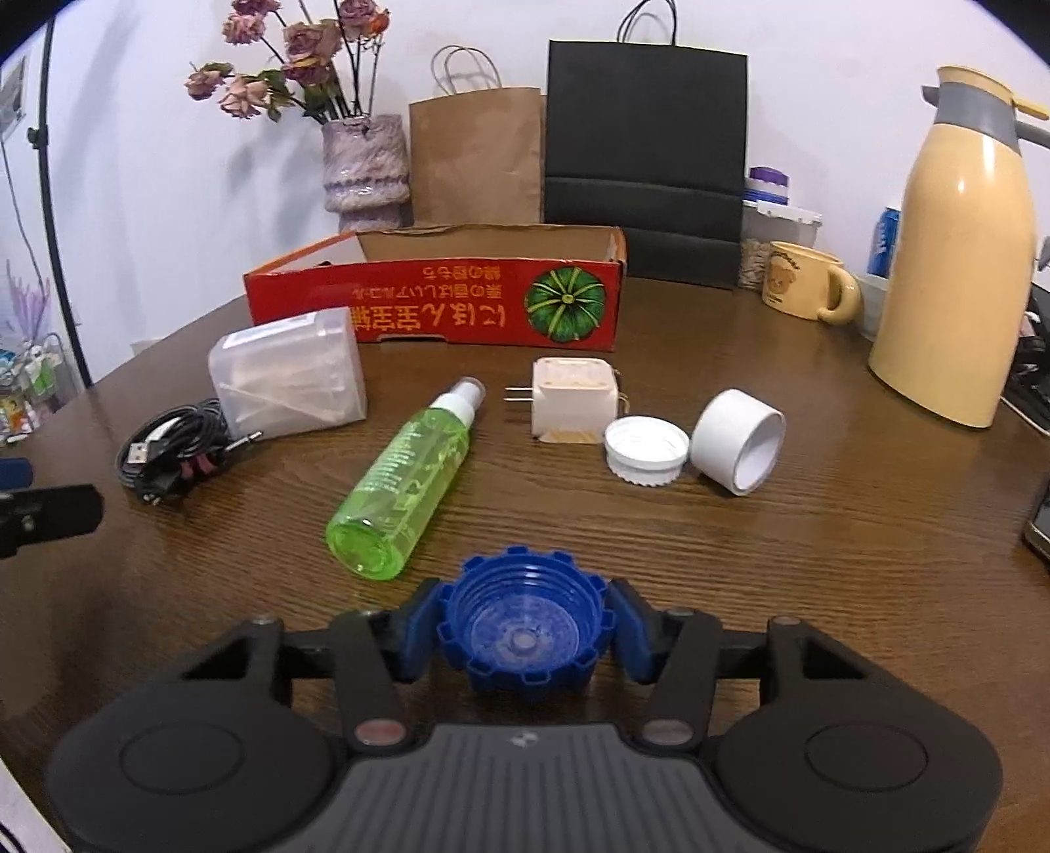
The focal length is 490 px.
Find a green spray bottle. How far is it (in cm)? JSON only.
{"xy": [410, 475], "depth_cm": 18.7}
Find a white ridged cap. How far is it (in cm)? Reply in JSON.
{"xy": [646, 449], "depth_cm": 22.5}
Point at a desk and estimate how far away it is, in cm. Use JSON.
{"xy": [819, 564], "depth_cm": 18.2}
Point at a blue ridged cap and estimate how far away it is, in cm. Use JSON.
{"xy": [522, 620], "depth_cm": 13.3}
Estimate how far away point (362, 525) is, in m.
0.164
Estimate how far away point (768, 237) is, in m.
0.519
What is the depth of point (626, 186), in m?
0.523
